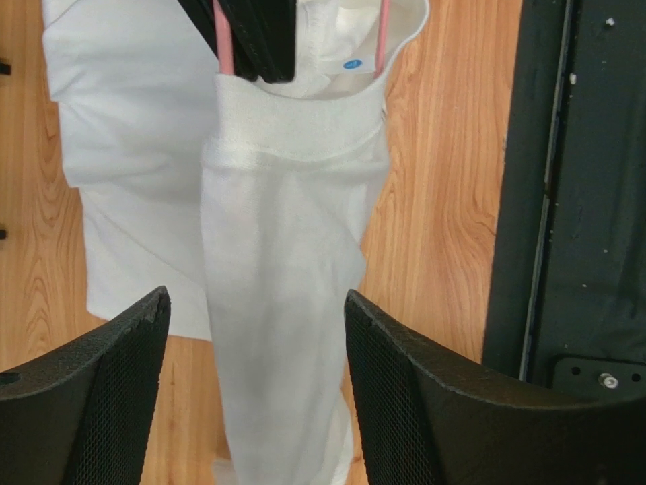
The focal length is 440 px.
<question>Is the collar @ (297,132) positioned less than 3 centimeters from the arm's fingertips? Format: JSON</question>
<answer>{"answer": false}</answer>
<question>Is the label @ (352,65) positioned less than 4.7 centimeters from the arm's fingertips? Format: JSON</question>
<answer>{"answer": false}</answer>
